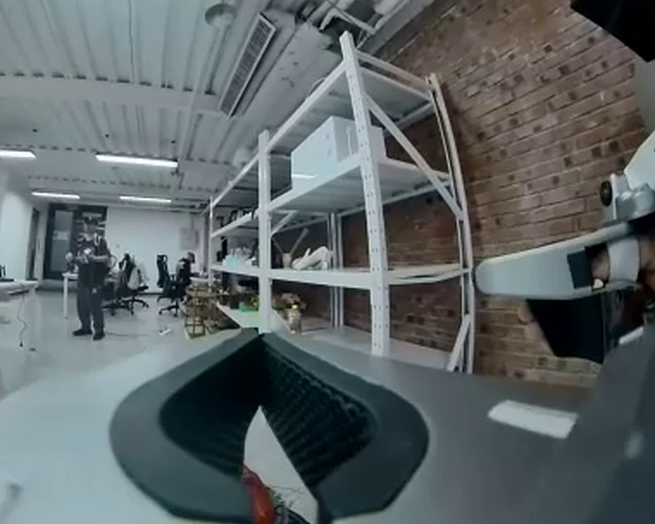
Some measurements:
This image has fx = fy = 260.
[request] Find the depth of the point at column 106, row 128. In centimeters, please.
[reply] Approx. 233.6 cm.
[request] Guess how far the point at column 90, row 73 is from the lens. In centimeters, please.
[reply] Approx. 136.6 cm.
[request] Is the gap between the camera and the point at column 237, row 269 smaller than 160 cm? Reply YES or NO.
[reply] NO.
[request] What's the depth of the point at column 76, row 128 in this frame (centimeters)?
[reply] Approx. 213.3 cm.
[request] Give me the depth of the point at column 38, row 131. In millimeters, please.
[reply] Approx. 1899 mm.
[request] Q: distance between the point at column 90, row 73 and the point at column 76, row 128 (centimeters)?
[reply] Approx. 137.5 cm.
